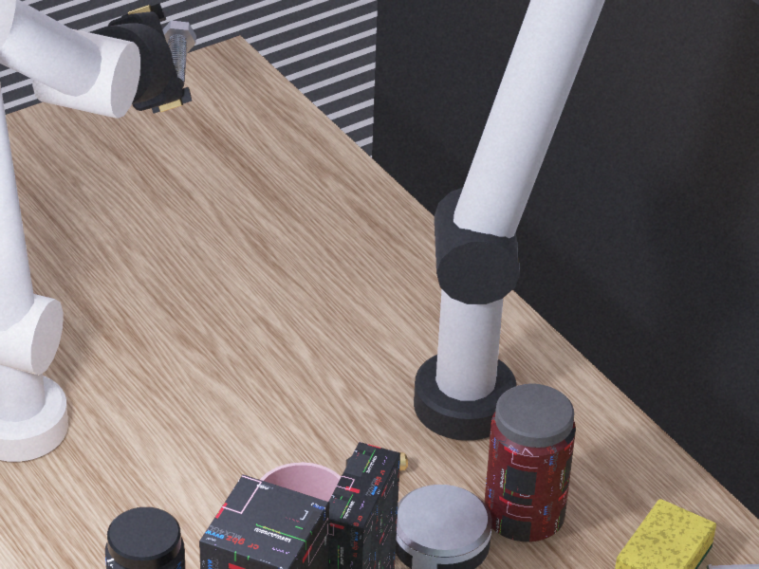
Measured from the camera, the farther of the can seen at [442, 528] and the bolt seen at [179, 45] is the bolt.
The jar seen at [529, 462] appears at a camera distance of 1.8 m.
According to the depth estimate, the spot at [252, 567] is 1.6 m from the camera.
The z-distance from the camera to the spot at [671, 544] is 1.9 m.
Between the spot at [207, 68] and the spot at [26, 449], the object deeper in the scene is the spot at [207, 68].
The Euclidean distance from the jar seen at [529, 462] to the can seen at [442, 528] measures 0.1 m.
